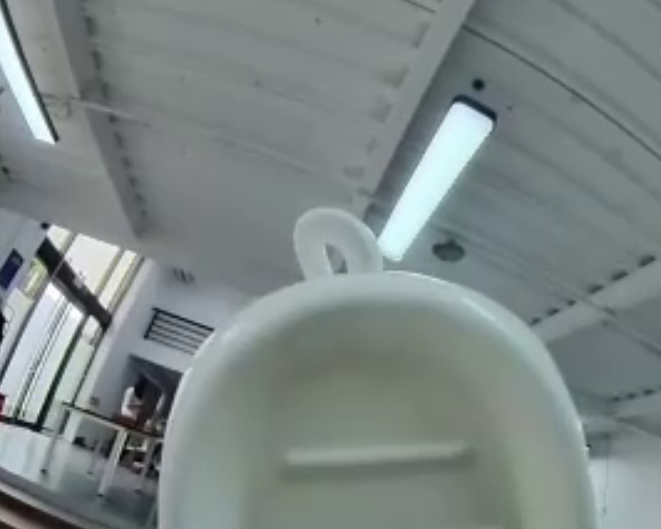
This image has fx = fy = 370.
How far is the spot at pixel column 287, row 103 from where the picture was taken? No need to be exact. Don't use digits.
Two hundred four centimetres.

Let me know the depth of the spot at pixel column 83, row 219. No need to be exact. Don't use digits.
Three hundred thirty-seven centimetres.

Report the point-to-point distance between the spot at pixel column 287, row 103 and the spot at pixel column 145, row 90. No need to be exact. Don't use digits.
Ninety-three centimetres.

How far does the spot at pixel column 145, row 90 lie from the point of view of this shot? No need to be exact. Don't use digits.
Two hundred twenty-one centimetres.

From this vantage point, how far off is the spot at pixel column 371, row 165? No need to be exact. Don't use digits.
One hundred ninety-eight centimetres.

